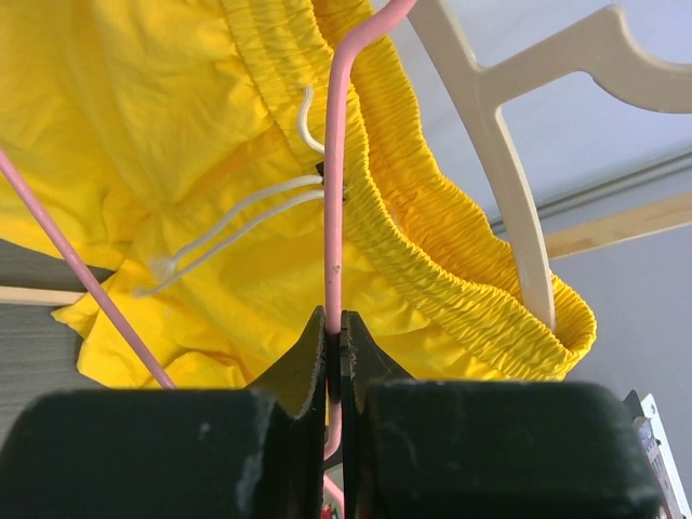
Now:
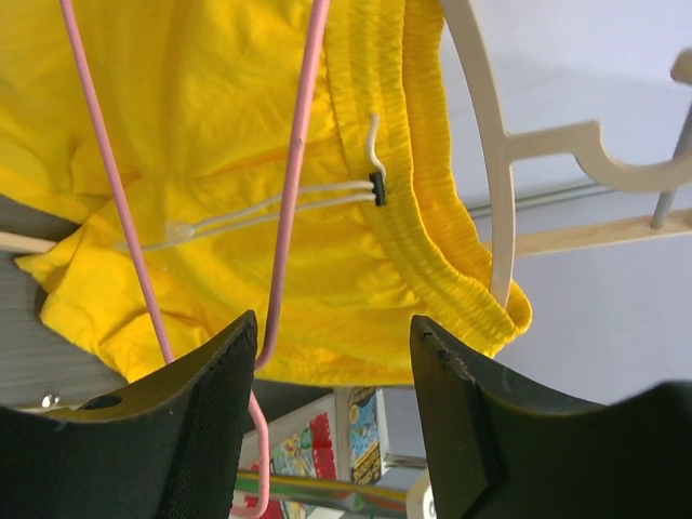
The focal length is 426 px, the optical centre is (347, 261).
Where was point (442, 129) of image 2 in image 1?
[401, 86]
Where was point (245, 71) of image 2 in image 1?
[161, 73]
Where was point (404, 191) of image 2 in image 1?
[361, 179]
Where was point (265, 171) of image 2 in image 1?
[226, 184]
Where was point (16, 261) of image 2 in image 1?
[52, 314]
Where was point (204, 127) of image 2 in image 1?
[155, 148]
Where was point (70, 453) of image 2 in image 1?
on the gripper
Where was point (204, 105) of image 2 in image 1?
[146, 124]
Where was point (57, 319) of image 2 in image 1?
[92, 367]
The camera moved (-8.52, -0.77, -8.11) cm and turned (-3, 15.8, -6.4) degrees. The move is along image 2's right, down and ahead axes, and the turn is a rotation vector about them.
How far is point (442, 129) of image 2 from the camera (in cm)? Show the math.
In image 1: (401, 86)
Lens distortion: small
With the camera's turn undone = (401, 86) rotated by (3, -15.8, 6.4) degrees = (304, 61)
Disparity in x = 304 - 442 = -138 px
Pixels from centre = 304 - 347 = -43 px
Depth = (focal length * move right - pixels from centre * move ahead) / disparity = (426 * (-8.52) - (-43) * (-8.11)) / (-138) = (-3629.52 - 348.73) / (-138) = -3978.25 / (-138) = 28.8 cm
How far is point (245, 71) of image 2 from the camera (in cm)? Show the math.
In image 1: (161, 73)
Lens distortion: small
With the camera's turn undone = (161, 73) rotated by (3, -15.8, 6.4) degrees = (19, -23)
Disparity in x = 19 - 245 = -226 px
Pixels from centre = 19 - 347 = -328 px
Depth = (focal length * move right - pixels from centre * move ahead) / disparity = (426 * (-8.52) - (-328) * (-8.11)) / (-226) = (-3629.52 - 2660.08) / (-226) = -6289.6 / (-226) = 27.8 cm
